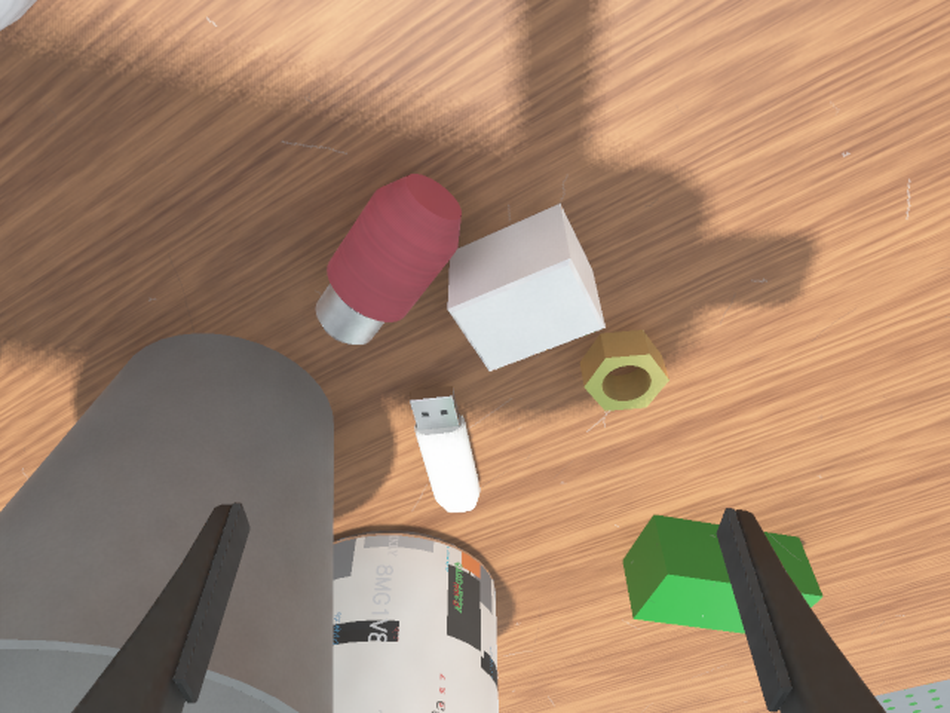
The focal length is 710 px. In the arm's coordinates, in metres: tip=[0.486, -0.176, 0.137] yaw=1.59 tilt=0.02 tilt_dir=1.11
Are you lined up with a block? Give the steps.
Block: at (524, 290)
Where the gripper would land: (479, 301)
Offset right in the picture ≈ 0.009 m
Offset up in the picture ≈ 0.003 m
Picture right, in the arm's axes = (cos(yaw), sin(yaw)) = (cos(1.59), sin(1.59)) = (-0.019, 1.000)
Picture up, in the arm's axes = (-sin(yaw), cos(yaw)) = (-1.000, -0.019)
Move = offset right · picture right + offset up · picture up = 0.009 · (-0.019, 1.000) + 0.003 · (-1.000, -0.019) = (-0.003, 0.009) m
New position = tip + move = (0.486, -0.176) + (-0.003, 0.009) = (0.483, -0.167) m
Distance to move = √((-0.003)² + 0.009²) = 0.009 m
Lined up (within 0.02 m)? 0.009 < 0.02, so yes
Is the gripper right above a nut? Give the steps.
Nut: at (630, 383)
Where the gripper would land: (479, 301)
Offset right in the picture ≈ 0.041 m
Offset up in the picture ≈ -0.043 m
Picture right, in the arm's axes = (cos(yaw), sin(yaw)) = (cos(1.59), sin(1.59)) = (-0.019, 1.000)
Picture up, in the arm's axes = (-sin(yaw), cos(yaw)) = (-1.000, -0.019)
Move = offset right · picture right + offset up · picture up = 0.041 · (-0.019, 1.000) + (-0.043) · (-1.000, -0.019) = (0.042, 0.042) m
New position = tip + move = (0.486, -0.176) + (0.042, 0.042) = (0.528, -0.134) m
Distance to move = √(0.042² + 0.042²) = 0.059 m
Lined up (within 0.02 m)? 0.059 ≥ 0.02, so no
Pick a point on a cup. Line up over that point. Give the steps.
Cup: at (150, 510)
Where the gripper would land: (479, 301)
Offset right in the picture ≈ -0.063 m
Offset up in the picture ≈ -0.020 m
Picture right, in the arm's axes = (cos(yaw), sin(yaw)) = (cos(1.59), sin(1.59)) = (-0.019, 1.000)
Picture up, in the arm's axes = (-sin(yaw), cos(yaw)) = (-1.000, -0.019)
Move = offset right · picture right + offset up · picture up = -0.063 · (-0.019, 1.000) + (-0.020) · (-1.000, -0.019) = (0.021, -0.063) m
New position = tip + move = (0.486, -0.176) + (0.021, -0.063) = (0.507, -0.239) m
Distance to move = √(0.021² + (-0.063)²) = 0.066 m
Already lined up (within 0.02 m)? 0.066 ≥ 0.02, so no
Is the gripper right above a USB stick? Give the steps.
USB stick: at (446, 447)
Where the gripper would land: (479, 301)
Offset right in the picture ≈ -0.010 m
Offset up in the picture ≈ -0.064 m
Picture right, in the arm's axes = (cos(yaw), sin(yaw)) = (cos(1.59), sin(1.59)) = (-0.019, 1.000)
Picture up, in the arm's axes = (-sin(yaw), cos(yaw)) = (-1.000, -0.019)
Move = offset right · picture right + offset up · picture up = -0.010 · (-0.019, 1.000) + (-0.064) · (-1.000, -0.019) = (0.064, -0.009) m
New position = tip + move = (0.486, -0.176) + (0.064, -0.009) = (0.550, -0.185) m
Distance to move = √(0.064² + (-0.009)²) = 0.065 m
Lined up (within 0.02 m)? 0.065 ≥ 0.02, so no
